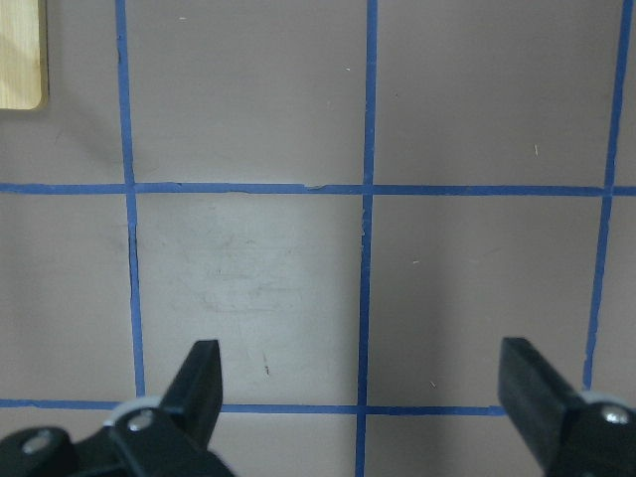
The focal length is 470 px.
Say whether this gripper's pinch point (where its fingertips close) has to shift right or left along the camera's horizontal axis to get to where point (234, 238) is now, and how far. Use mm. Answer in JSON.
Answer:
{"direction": "left", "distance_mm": 106}

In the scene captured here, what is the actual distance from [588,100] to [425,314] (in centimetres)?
26.5

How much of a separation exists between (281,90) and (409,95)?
125 millimetres

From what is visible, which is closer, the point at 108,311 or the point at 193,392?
the point at 193,392

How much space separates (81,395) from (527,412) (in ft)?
1.691

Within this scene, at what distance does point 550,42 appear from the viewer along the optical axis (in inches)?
17.48

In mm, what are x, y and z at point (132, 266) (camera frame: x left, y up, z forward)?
(201, -31, 484)

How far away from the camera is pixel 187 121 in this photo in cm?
46.0

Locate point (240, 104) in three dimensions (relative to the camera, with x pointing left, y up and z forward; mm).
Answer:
(84, 130, 456)

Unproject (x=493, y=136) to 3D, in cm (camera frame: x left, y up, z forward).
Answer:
(-16.5, 9.9, 45.9)

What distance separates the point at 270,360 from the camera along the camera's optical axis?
1.635 ft

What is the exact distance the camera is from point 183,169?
46.7 cm

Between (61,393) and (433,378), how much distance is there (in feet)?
1.333

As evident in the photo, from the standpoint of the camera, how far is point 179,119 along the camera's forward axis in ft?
1.507

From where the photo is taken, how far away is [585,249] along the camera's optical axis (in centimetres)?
47.5

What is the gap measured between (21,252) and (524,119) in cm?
52.9

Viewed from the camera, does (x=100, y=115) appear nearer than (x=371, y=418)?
Yes

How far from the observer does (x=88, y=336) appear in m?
0.497

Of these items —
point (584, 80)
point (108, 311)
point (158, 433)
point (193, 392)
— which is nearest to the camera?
point (158, 433)

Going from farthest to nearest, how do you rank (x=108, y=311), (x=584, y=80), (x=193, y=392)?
(x=108, y=311)
(x=584, y=80)
(x=193, y=392)

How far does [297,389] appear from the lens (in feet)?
1.651

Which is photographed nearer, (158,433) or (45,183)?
(158,433)

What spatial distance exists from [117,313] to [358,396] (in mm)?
271

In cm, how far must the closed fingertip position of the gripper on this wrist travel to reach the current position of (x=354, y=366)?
35.4

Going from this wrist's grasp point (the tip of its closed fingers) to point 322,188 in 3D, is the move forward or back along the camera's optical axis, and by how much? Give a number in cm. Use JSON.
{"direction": "forward", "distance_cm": 30.9}

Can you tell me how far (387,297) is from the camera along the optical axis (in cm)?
48.6

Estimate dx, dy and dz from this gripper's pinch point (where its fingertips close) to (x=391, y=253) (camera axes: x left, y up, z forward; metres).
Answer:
(-0.055, 0.021, 0.319)
